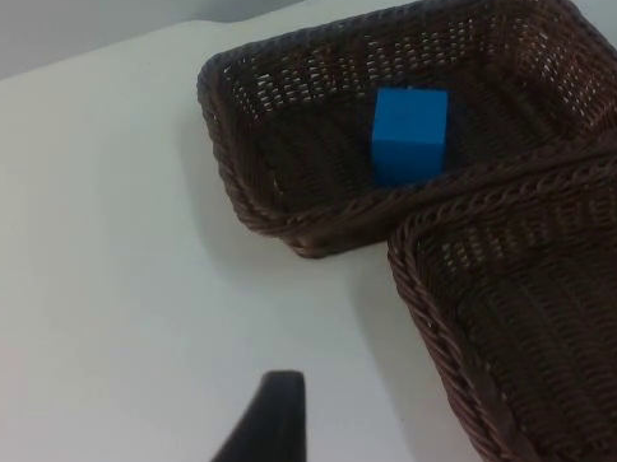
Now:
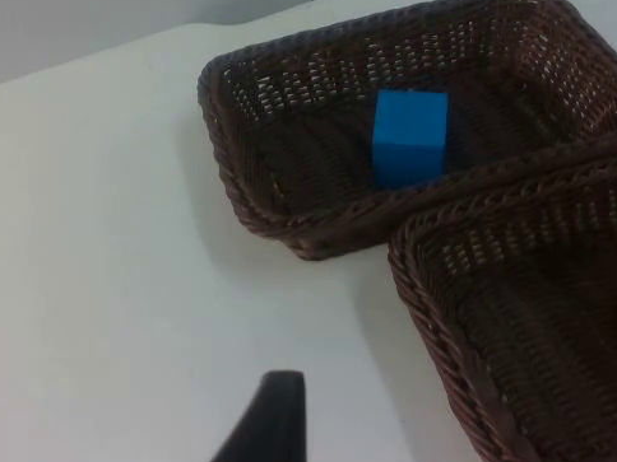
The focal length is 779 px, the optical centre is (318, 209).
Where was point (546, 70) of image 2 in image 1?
[546, 68]
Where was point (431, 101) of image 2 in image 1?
[431, 99]
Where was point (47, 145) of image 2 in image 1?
[46, 143]
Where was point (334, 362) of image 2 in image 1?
[333, 360]
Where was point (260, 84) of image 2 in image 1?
[260, 82]
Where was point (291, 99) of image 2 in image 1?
[290, 97]
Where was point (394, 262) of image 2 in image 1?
[393, 260]
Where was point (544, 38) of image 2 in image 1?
[544, 36]
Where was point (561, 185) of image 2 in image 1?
[561, 183]
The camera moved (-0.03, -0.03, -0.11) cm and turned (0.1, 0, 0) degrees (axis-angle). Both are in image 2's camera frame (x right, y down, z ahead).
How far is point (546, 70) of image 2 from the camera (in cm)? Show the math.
In image 1: (546, 68)
Lens distortion: small
Without the rotation = (546, 68) rotated by (-0.1, 0, 0) degrees = (546, 69)
Shift in y = 69 - 70 = -1 px, too small to triangulate
Depth ≈ 61.8 cm
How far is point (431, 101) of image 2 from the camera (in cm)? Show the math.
In image 1: (431, 99)
Lens distortion: small
Without the rotation = (431, 99) rotated by (-0.1, 0, 0) degrees = (431, 100)
Shift in y = 100 - 101 = -1 px, too small to triangulate
Depth ≈ 54.8 cm
